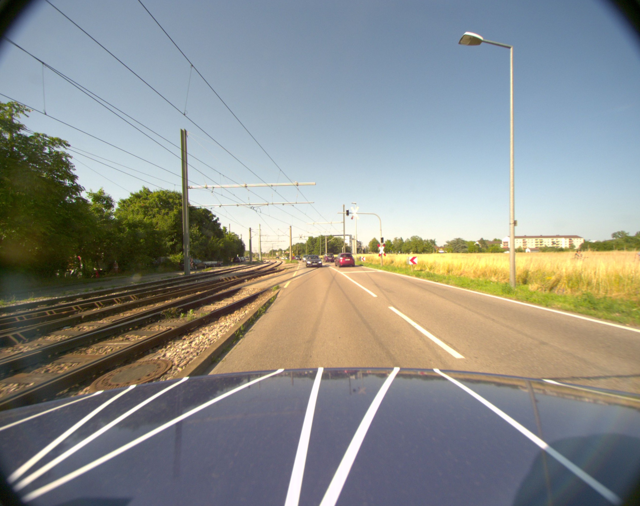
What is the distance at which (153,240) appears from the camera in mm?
26592

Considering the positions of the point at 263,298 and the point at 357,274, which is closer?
the point at 263,298

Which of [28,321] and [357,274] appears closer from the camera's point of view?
[28,321]

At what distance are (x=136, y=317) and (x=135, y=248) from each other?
73.6 ft

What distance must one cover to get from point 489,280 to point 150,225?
1270 inches

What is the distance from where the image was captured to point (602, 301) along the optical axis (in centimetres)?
597

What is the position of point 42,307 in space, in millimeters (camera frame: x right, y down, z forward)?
(-9826, 1839, 7932)

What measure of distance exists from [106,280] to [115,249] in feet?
19.7

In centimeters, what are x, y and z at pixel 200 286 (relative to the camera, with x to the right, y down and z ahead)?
(-646, 167, 1198)

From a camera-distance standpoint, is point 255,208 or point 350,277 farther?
point 255,208

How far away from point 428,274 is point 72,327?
13.9 m

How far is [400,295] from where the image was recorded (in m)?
8.25

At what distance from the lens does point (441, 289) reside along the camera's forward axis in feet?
30.0

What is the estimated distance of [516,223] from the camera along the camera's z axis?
7.58 metres

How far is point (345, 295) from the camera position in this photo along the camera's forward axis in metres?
8.58

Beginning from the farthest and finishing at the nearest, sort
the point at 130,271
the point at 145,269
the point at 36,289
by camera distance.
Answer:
1. the point at 145,269
2. the point at 130,271
3. the point at 36,289

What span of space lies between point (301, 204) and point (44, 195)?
49.1ft

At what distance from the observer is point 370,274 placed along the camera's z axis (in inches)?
629

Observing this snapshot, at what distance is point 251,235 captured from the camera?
45.4m

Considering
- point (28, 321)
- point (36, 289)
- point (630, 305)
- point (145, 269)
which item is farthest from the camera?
point (145, 269)

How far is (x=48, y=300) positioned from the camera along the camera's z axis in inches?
365

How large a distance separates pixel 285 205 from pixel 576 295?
16895 millimetres

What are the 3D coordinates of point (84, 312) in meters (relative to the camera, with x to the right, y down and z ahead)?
(-7.69, 1.84, 7.32)
